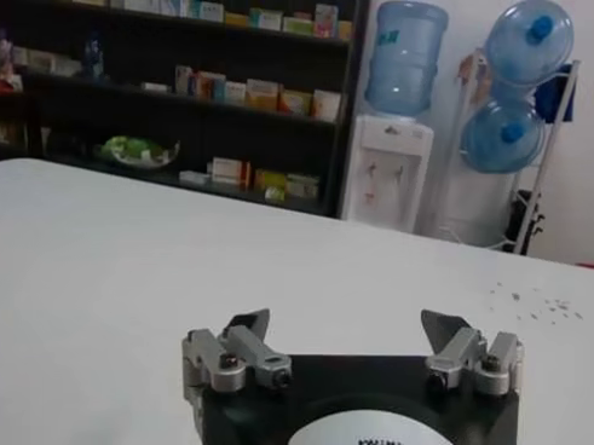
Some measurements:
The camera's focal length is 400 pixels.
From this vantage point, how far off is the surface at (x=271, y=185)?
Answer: 1.92 m.
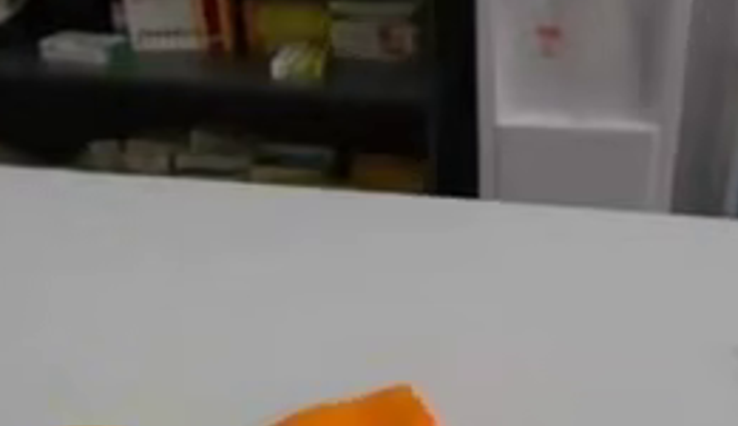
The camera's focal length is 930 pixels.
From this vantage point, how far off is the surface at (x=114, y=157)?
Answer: 1.98 m.
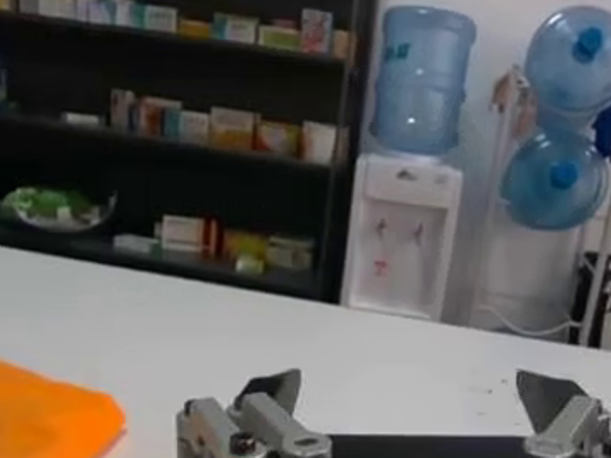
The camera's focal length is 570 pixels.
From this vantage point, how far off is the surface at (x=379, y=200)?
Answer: 1.57 m.
